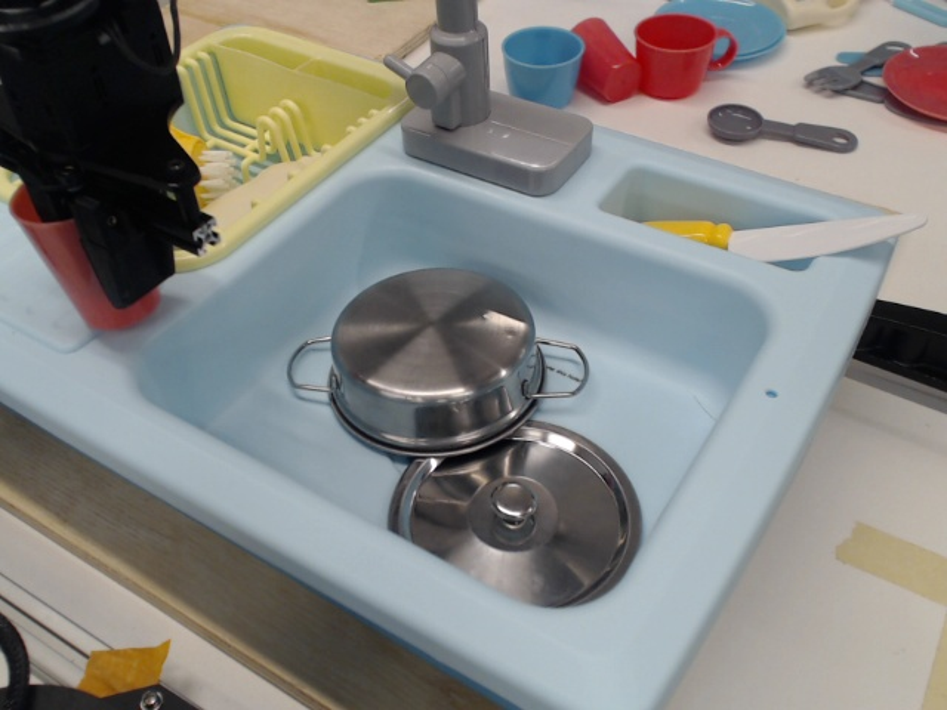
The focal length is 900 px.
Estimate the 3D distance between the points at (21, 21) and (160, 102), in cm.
5.8
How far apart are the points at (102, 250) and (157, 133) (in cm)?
4.3
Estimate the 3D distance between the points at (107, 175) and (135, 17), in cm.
4.9
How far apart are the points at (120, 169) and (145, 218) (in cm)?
2.0
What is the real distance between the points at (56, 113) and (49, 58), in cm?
1.7
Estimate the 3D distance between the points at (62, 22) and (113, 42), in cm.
2.4
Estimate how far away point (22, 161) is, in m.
0.293
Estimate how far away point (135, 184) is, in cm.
28.6
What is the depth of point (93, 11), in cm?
25.8
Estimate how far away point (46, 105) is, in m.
0.264
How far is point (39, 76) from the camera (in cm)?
25.6
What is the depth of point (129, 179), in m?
0.283
